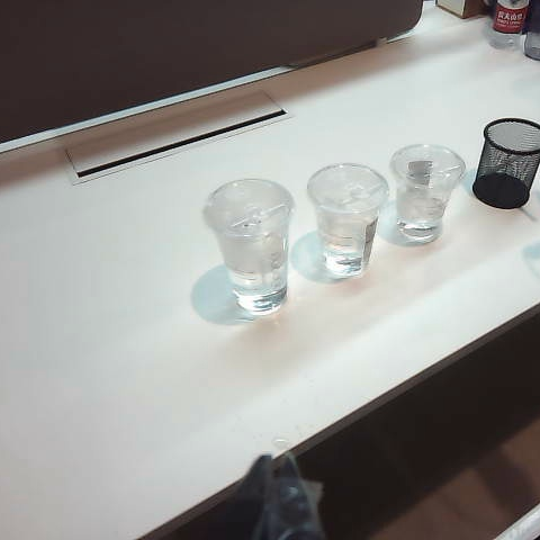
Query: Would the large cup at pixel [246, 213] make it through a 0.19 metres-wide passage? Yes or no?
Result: yes
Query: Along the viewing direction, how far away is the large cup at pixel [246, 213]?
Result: ~0.54 metres
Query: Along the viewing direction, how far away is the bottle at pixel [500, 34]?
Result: ~1.12 metres
